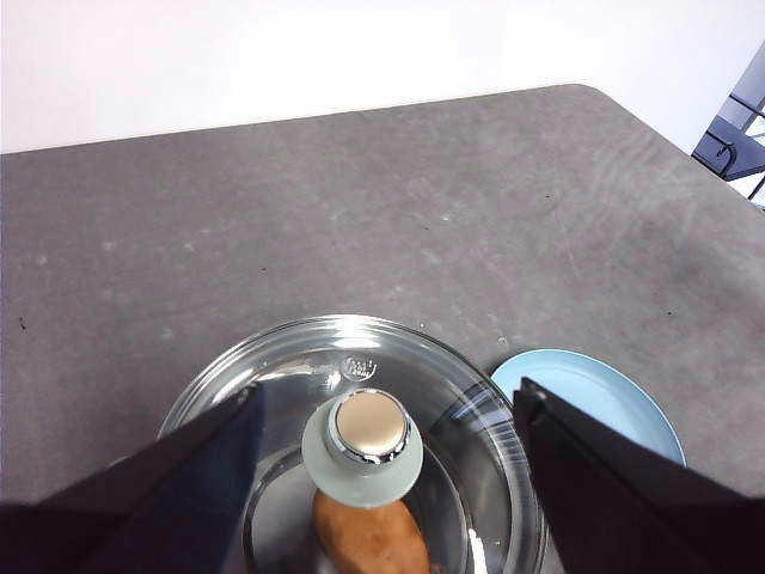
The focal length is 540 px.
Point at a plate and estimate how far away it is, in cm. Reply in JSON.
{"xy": [577, 377], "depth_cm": 58.6}
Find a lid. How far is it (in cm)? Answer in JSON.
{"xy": [471, 502], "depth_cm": 38.4}
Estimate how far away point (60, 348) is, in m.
0.501
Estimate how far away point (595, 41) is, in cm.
107.4
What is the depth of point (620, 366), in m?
0.621
